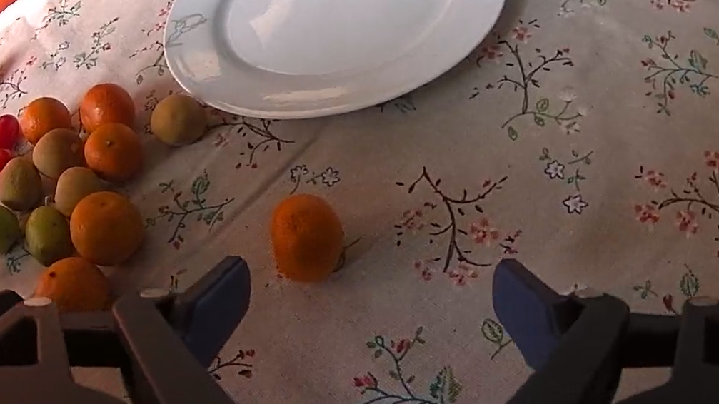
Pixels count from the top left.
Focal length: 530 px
1. How wide is the lone mandarin near (x=307, y=238), so I know how far to open the claw? (in inches) No need to be exact.
1 inch
2. the floral counter cloth near (x=628, y=163) vs the bare white plate near (x=335, y=6), which is further away
the bare white plate
3. What's the camera depth reading for the lone mandarin near (x=307, y=238)? (in inches) No need to be exact.
7 inches
